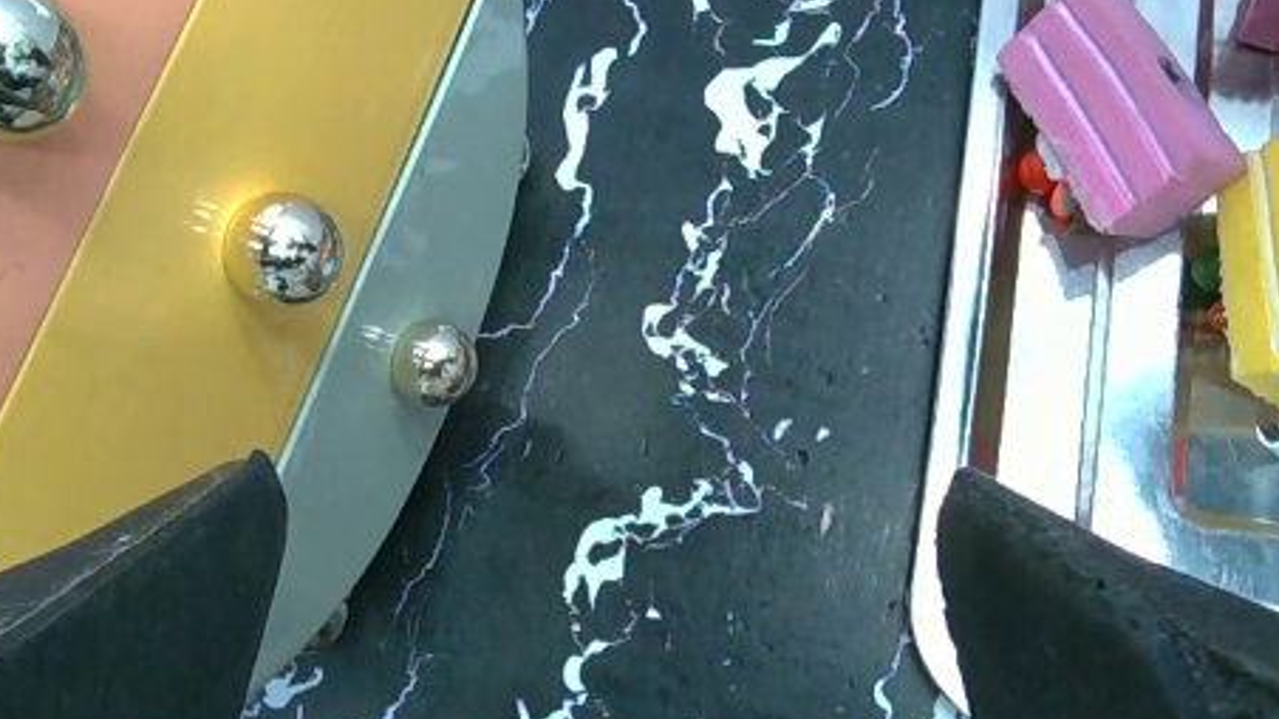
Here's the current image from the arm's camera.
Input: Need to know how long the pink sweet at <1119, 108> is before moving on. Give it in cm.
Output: It measures roughly 6.8 cm.
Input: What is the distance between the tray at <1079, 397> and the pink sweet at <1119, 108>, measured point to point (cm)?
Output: Around 7.8 cm, point to point.
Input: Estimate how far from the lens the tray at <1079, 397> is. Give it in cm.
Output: Roughly 30.7 cm.
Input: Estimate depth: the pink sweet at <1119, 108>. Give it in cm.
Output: Approximately 29.0 cm.
